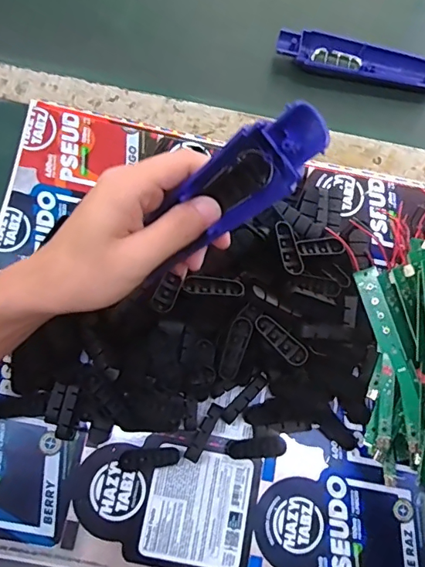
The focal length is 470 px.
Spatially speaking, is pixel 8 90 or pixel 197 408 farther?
pixel 8 90

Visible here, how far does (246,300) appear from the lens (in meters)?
0.374

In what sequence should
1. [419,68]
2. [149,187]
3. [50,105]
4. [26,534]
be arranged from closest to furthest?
[149,187]
[26,534]
[50,105]
[419,68]

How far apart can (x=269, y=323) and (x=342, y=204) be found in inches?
5.72

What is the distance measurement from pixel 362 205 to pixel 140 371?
254 mm

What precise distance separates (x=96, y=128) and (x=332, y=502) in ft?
1.260

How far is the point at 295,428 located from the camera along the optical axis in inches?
14.93

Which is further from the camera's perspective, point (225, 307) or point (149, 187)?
point (225, 307)

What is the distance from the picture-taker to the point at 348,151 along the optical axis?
0.465 meters

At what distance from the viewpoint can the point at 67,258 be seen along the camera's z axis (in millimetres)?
266

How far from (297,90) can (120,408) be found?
14.24 inches

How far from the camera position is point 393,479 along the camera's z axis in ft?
1.267

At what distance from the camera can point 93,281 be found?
0.264 metres

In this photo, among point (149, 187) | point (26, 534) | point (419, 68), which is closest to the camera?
point (149, 187)

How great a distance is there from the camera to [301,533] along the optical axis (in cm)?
37.4

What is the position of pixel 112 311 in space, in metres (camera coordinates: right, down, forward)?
(-0.079, 0.022, 0.373)

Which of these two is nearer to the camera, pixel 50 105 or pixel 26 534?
pixel 26 534

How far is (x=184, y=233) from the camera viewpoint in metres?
0.274

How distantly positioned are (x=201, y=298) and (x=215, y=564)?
0.676 feet

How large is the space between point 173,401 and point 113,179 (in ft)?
0.644

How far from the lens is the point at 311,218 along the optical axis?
0.416m

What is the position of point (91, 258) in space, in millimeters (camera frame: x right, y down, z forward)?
(-67, -14, 262)

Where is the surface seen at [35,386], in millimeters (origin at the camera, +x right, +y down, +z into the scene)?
(-142, 82, 377)
